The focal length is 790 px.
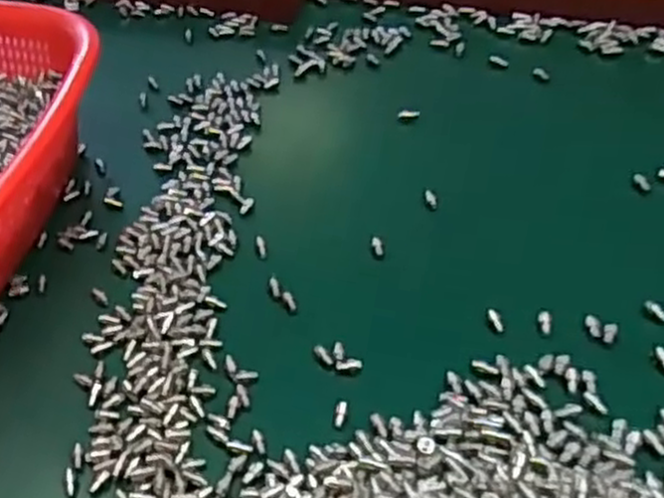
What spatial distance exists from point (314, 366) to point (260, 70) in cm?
22.1

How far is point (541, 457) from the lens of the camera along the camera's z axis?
31.2cm

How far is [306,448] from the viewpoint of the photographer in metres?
0.307

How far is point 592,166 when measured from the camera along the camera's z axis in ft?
1.436

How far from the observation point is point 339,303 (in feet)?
1.194

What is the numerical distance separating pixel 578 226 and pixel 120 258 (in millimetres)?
212

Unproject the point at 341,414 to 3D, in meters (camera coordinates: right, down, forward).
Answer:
(0.002, 0.064, 0.319)

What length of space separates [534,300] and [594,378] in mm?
41

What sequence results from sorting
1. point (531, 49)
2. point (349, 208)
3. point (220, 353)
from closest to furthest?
point (220, 353), point (349, 208), point (531, 49)

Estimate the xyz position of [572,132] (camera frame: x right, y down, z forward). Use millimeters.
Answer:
(118, -61, 456)

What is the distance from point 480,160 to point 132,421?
0.754 ft

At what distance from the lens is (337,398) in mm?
326

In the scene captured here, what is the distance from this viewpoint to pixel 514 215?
1.347 feet

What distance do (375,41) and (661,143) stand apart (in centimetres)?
16.7

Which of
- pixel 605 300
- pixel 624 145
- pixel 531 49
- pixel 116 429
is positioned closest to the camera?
pixel 116 429

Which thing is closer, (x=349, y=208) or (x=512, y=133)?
(x=349, y=208)

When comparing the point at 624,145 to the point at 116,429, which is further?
the point at 624,145

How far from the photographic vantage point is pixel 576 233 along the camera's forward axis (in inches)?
15.90

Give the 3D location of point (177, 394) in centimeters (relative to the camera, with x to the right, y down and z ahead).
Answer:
(-6.2, 5.9, 31.6)

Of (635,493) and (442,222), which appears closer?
(635,493)

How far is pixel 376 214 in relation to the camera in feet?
1.339

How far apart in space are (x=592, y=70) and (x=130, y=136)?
0.265 m

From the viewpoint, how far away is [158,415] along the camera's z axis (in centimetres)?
30.7
